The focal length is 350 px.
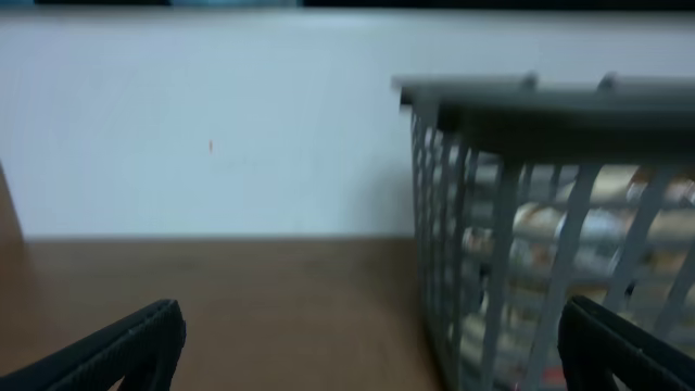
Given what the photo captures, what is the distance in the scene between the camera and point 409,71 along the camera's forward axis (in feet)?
1.85

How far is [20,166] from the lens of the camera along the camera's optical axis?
584mm

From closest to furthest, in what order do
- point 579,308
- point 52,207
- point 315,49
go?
1. point 579,308
2. point 315,49
3. point 52,207

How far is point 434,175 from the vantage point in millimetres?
287

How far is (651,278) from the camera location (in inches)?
7.69

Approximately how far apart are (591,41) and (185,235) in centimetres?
76.2

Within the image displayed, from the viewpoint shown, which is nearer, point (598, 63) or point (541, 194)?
point (541, 194)

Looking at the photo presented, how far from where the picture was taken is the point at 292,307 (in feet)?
1.45

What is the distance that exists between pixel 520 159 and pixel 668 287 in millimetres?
121

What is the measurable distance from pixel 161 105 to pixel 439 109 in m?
0.51

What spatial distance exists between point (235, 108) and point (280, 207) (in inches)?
7.29

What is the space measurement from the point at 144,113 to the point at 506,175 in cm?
57.5

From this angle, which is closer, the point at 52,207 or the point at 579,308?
the point at 579,308

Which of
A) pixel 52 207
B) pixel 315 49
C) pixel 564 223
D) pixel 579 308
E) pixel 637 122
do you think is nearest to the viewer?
pixel 579 308

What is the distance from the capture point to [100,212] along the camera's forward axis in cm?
61.6

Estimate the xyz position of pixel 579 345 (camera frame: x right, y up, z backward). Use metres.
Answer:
(0.055, -0.036, -0.084)

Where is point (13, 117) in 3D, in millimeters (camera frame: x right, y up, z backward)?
(-540, 125, -560)

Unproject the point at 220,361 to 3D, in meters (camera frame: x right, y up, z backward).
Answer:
(-0.131, -0.168, -0.357)

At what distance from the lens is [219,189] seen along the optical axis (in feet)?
2.01

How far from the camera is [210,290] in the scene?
0.47 metres

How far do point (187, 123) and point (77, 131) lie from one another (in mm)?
181

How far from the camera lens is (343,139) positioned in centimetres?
59.4

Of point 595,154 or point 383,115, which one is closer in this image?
point 595,154
